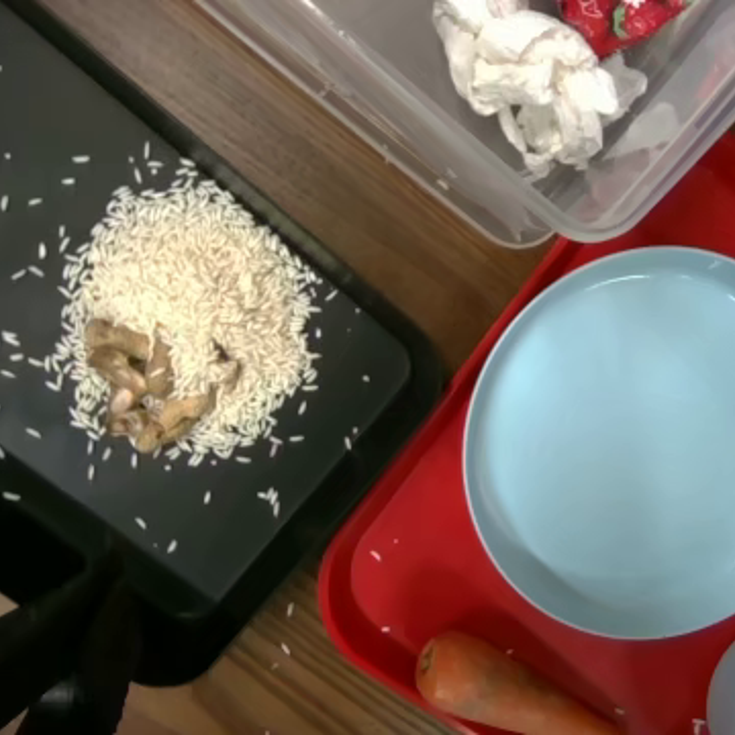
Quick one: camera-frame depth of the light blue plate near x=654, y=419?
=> 32.4 cm.
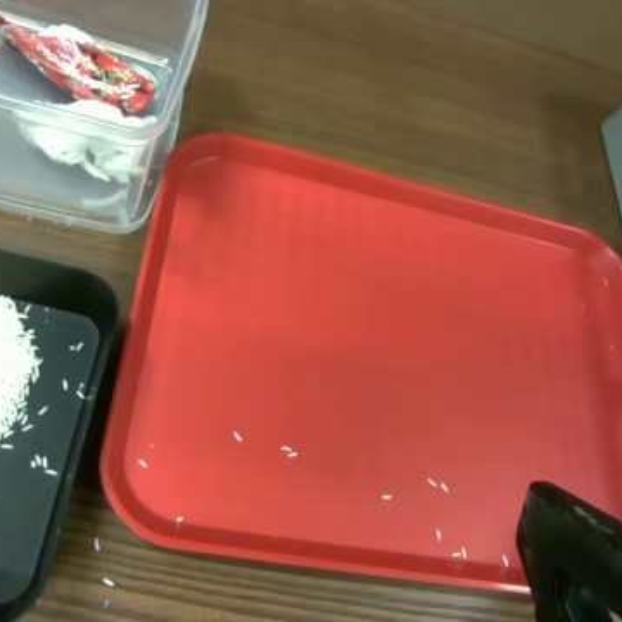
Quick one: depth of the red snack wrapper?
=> 42.7 cm.
